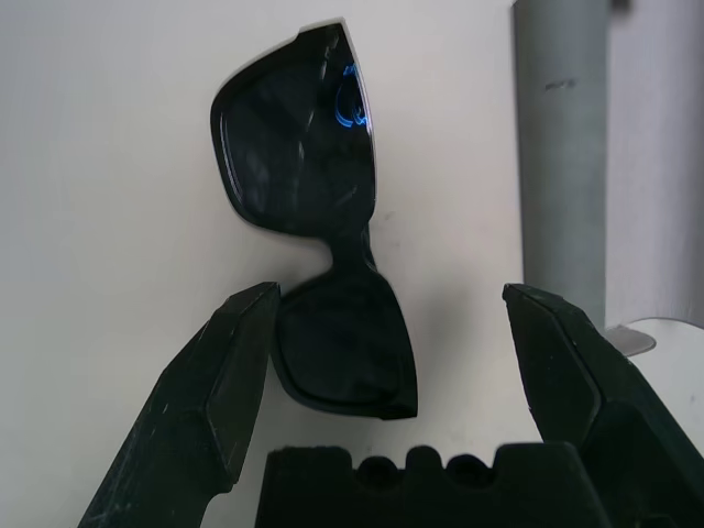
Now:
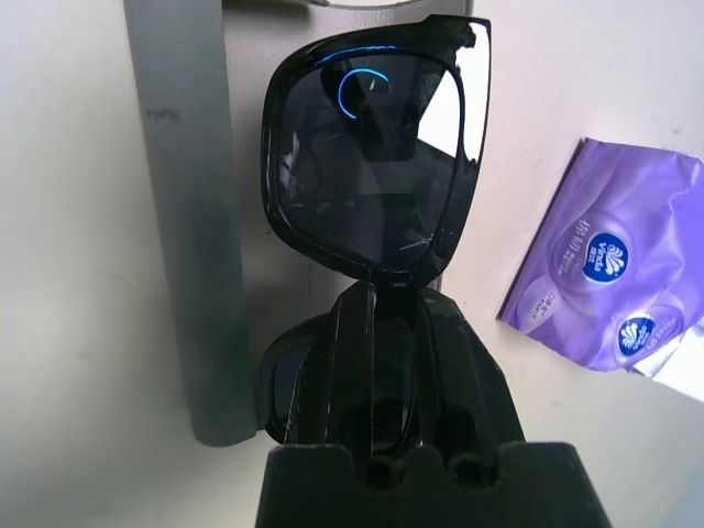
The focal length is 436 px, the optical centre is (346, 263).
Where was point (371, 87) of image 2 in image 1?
moved
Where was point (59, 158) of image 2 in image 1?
[473, 128]
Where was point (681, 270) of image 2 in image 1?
out of view
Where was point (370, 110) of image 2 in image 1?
moved
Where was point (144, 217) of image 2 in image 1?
[517, 173]
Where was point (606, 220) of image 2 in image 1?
out of view
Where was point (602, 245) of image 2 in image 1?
out of view
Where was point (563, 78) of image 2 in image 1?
out of view
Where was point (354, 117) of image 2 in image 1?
moved
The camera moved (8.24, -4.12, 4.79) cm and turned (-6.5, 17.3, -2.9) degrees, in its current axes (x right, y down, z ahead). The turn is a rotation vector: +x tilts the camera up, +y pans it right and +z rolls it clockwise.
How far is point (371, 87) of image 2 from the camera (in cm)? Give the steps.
Same point in image 1: it moved, so can't triangulate
Estimated depth ≈ 10.3 cm
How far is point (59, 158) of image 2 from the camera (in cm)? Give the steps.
Same point in image 1: (473, 128)
Lens distortion: small
Without the rotation = (473, 128) rotated by (6.5, -17.3, 2.9) degrees = (348, 82)
Parallax in x = 348 − 59 = 289 px
Pixels from centre = 348 − 346 = 2 px
Depth = (focal length × move right − pixels from centre × move ahead) / parallax = (436 × 8.24 − 2 × 4.79) / 289 = (3592.64 − 9.58) / 289 = 3583.06 / 289 = 12.4 cm
